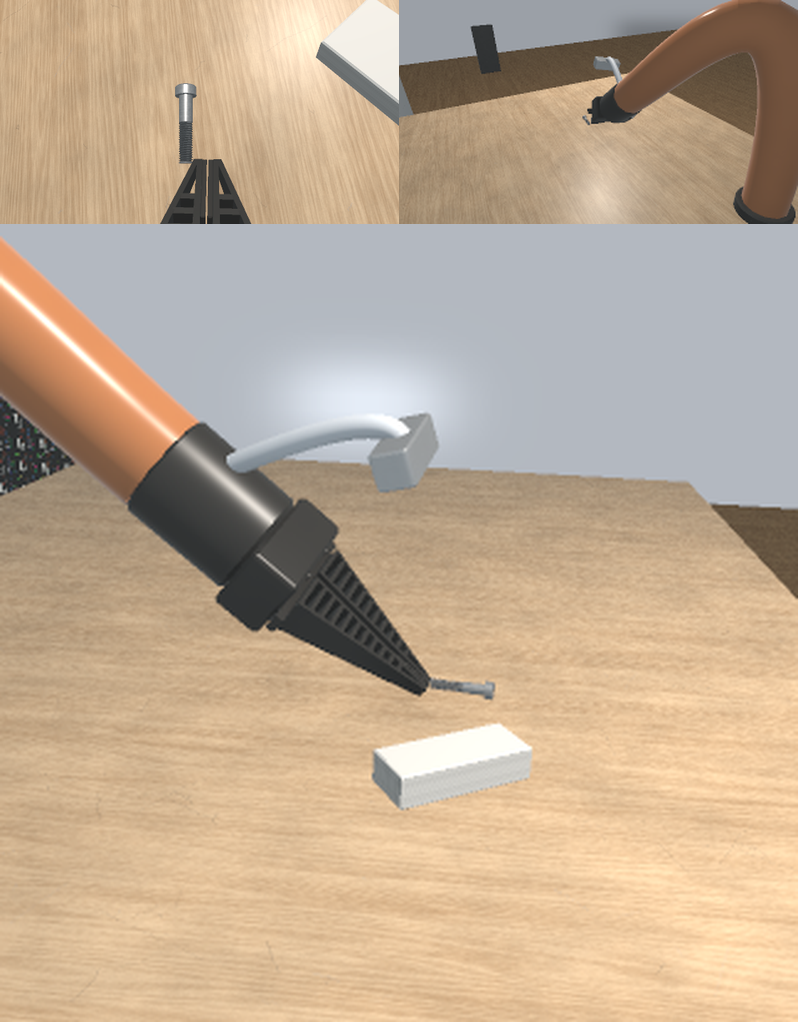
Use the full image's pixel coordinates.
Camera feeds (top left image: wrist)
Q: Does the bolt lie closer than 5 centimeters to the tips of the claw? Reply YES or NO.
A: YES
